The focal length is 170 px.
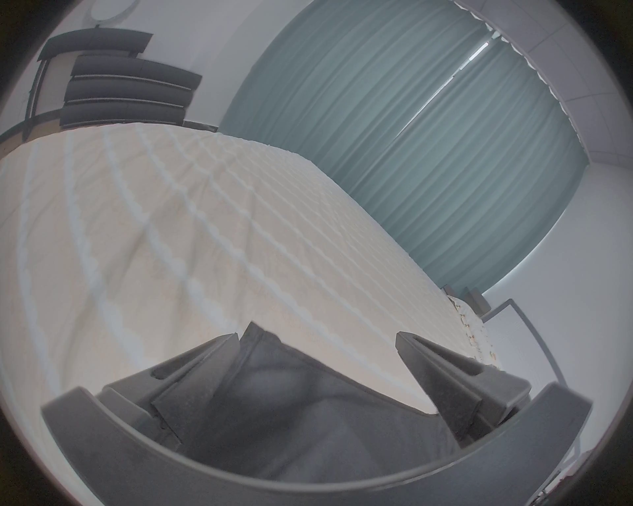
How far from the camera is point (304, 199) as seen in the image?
0.498 m

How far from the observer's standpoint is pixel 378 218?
1.395 metres

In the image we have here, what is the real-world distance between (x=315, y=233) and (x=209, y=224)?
0.762 feet

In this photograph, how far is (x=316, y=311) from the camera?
23.3 cm

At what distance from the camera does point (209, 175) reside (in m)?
0.278

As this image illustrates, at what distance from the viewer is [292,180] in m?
0.557

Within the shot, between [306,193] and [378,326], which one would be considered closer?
[378,326]

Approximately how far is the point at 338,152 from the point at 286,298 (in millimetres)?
1434

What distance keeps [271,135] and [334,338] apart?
1.797 meters

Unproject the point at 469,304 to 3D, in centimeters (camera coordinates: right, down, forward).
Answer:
(163.4, 54.3, 139.4)

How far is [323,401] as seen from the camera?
14.1 centimetres

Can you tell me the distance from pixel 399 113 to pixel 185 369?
5.419 feet

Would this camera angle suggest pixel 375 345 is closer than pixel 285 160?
Yes

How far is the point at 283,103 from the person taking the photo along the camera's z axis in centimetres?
126.1

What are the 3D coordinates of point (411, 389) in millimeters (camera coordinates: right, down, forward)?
(173, 243, 231)

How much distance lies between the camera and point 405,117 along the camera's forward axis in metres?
1.016

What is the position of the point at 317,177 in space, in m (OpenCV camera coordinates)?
(0.009, -0.402, 0.856)

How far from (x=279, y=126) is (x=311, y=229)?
5.029 feet

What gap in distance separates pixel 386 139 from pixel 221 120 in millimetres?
1767

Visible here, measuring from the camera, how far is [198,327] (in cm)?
12.6

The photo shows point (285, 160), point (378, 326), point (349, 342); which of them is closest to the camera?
point (349, 342)

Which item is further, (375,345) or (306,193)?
(306,193)

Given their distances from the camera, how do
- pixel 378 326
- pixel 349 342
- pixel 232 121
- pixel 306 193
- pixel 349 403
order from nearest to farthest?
pixel 349 403
pixel 349 342
pixel 378 326
pixel 306 193
pixel 232 121
